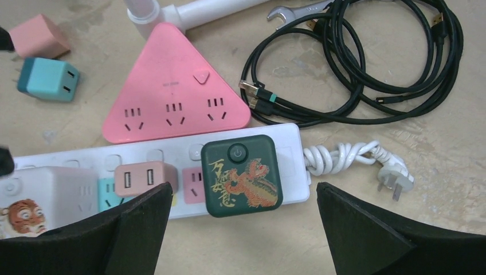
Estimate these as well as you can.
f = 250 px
Sweeping the gripper from the image's left edge toward its right edge, which object does it meet first, the pink triangular power strip located at (177, 101) or the plug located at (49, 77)?
the plug
Which way, left or right in the image, would the plug be shoved if the pink triangular power strip located at (177, 101) were pushed straight into it?
left
If this photo were flipped upside down, would the plug appear above the dark green cube adapter?
no
If you crop this photo from the top edge downward, is the plug the last of the two to be cut away, compared with the socket strip located at (177, 150)?
no
